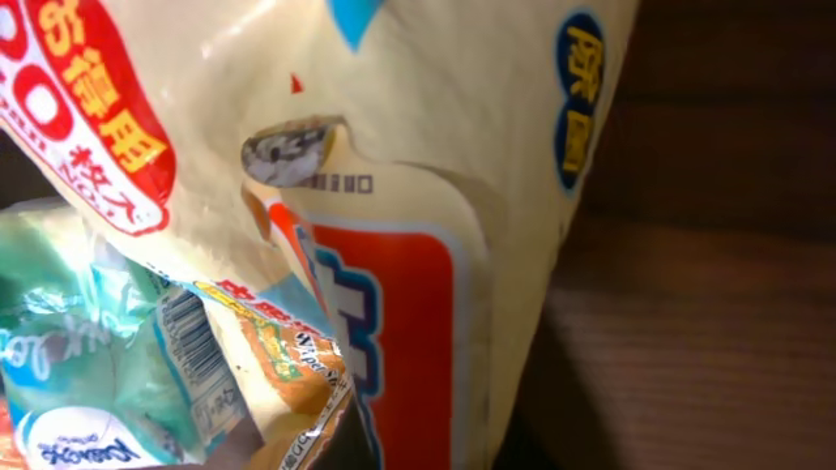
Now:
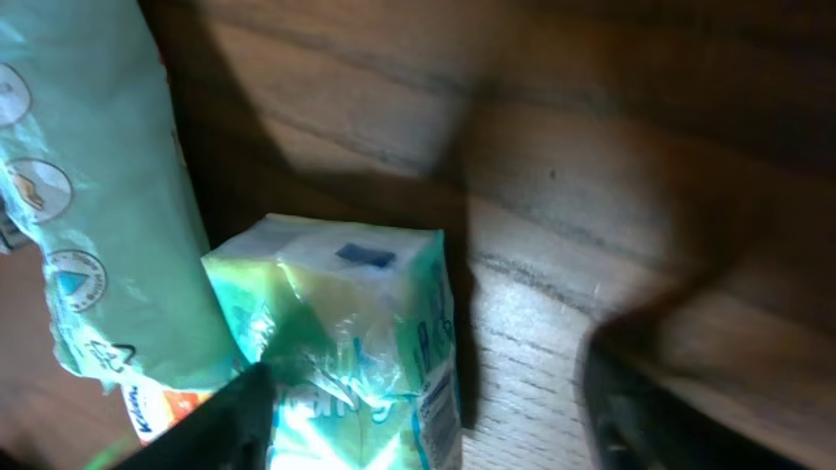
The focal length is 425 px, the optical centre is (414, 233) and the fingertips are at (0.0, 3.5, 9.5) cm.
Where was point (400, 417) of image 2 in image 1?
[144, 333]
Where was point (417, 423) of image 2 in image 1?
[160, 334]
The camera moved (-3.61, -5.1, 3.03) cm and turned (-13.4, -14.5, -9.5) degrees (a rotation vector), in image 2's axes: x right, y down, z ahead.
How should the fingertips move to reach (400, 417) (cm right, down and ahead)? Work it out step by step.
In image 1: (144, 333)
Lens distortion: small
Corrected for the turn = (144, 333) rotated by (13.4, 14.5, 9.5) degrees = (276, 195)
Disparity in y = 195 - 417 = -222 px
Pixels from centre = 195 - 233 = -38 px
Depth = (focal length × move down - pixels from centre × move ahead) / disparity = (425 × (-5.1) - (-38) × 3.03) / (-222) = (-2167.5 - (-115.14)) / (-222) = -2052.36 / (-222) = 9.2 cm
Right of the camera = (x - centre x) × depth / focal length = (400 - 414) × 9.2 / 425 = -0.3 cm
Down from the camera = (y - centre y) × depth / focal length = (417 - 233) × 9.2 / 425 = 4.0 cm
Offset = (right, down, depth) - fingertips = (-0.3, 4.0, 9.2) - (0.0, 3.5, 9.5) = (-0.3, 0.5, -0.3) cm
Between the fingers? yes
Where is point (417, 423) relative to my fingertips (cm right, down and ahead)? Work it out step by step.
In image 1: (160, 334)
Lens distortion: small
Corrected for the turn = (160, 334) rotated by (13.4, 14.5, 9.5) degrees = (288, 198)
Disparity in y = 198 - 423 = -225 px
Pixels from centre = 198 - 233 = -35 px
Depth = (focal length × move down - pixels from centre × move ahead) / disparity = (425 × (-5.1) - (-35) × 3.03) / (-225) = (-2167.5 - (-106.05)) / (-225) = -2061.45 / (-225) = 9.2 cm
Right of the camera = (x - centre x) × depth / focal length = (417 - 414) × 9.2 / 425 = 0.1 cm
Down from the camera = (y - centre y) × depth / focal length = (423 - 233) × 9.2 / 425 = 4.1 cm
Offset = (right, down, depth) - fingertips = (0.1, 4.1, 9.2) - (0.0, 3.5, 9.5) = (0.1, 0.6, -0.3) cm
Between the fingers? yes
